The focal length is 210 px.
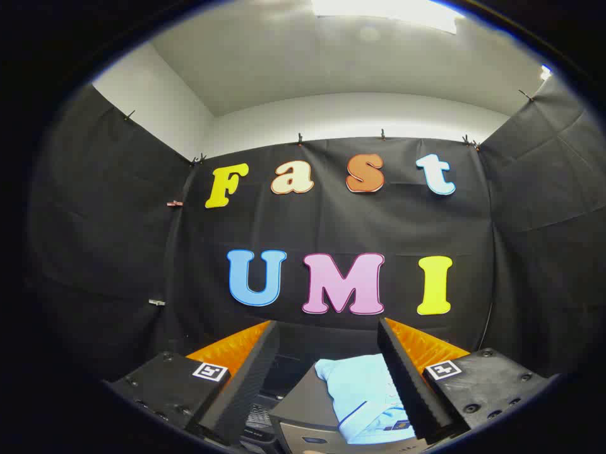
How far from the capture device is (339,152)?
110.7cm

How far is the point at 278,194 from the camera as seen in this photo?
1.104 meters

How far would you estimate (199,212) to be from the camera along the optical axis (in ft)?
3.996

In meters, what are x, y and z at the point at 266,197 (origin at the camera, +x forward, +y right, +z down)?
(1.119, -0.206, -0.189)

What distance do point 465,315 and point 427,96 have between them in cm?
200.6

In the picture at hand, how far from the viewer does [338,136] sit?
1.252 meters

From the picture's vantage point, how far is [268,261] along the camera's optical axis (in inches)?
38.08

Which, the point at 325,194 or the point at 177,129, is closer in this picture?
the point at 325,194

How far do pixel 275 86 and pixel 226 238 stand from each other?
1.673m

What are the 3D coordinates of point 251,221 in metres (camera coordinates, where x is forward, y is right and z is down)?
(1.080, -0.275, -0.038)

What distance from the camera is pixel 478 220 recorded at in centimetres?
75.4

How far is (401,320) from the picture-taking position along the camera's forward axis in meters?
0.709

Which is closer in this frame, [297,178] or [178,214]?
[297,178]

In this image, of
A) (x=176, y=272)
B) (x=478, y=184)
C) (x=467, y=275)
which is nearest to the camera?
(x=467, y=275)

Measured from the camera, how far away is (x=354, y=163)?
1043mm

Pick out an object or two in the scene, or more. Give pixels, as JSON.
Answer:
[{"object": "small washing machine", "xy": [306, 403]}, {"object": "light blue garment", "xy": [363, 394]}, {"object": "small keypad-like panel", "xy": [259, 417]}]

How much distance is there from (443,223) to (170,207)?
163.8 centimetres

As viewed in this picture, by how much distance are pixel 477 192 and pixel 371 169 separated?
2.016 ft
